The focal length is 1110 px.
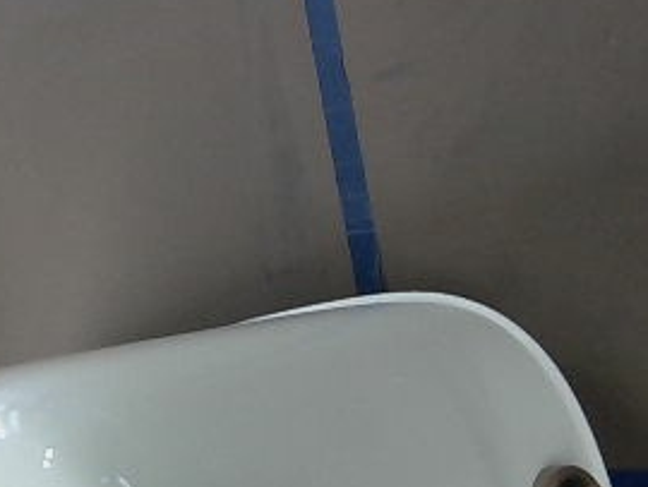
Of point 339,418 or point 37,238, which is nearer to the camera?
point 339,418

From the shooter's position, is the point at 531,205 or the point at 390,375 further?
the point at 531,205

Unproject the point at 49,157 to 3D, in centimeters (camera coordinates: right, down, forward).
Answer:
(-10.0, -3.1, 39.7)

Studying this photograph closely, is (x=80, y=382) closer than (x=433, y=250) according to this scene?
Yes

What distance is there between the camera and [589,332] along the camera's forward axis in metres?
0.293

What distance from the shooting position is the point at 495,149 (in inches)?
11.85

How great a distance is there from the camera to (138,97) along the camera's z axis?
36.9cm

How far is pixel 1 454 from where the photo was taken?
7.07 inches

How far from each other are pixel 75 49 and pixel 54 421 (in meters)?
0.229

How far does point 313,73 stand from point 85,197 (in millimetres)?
106

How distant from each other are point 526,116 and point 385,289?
0.216 feet

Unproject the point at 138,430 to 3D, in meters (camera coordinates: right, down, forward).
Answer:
(-0.031, 0.031, 0.182)

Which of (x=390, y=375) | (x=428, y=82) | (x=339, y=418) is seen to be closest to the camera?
(x=339, y=418)

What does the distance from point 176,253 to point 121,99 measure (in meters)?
0.056

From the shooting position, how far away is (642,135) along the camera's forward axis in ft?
0.916

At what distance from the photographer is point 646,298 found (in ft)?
0.929

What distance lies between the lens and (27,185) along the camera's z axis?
0.406 m

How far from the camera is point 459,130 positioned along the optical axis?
30.6cm

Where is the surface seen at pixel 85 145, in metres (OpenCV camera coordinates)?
(-0.084, -0.035, 0.386)

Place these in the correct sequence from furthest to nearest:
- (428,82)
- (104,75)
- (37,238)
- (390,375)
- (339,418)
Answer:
(37,238)
(104,75)
(428,82)
(390,375)
(339,418)

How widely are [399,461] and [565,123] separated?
0.114 meters

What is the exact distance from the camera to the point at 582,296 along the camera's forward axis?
292 mm

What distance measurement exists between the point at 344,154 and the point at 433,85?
3.5 centimetres
